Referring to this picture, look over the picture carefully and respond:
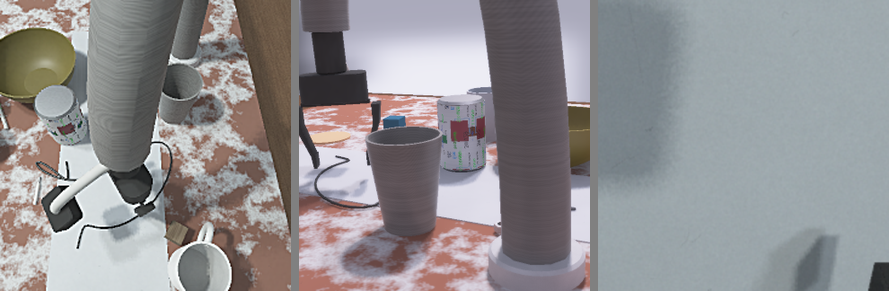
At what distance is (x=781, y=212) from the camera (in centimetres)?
14.5

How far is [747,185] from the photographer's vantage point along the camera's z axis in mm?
140

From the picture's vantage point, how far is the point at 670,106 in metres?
0.127

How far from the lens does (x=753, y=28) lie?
4.71 inches
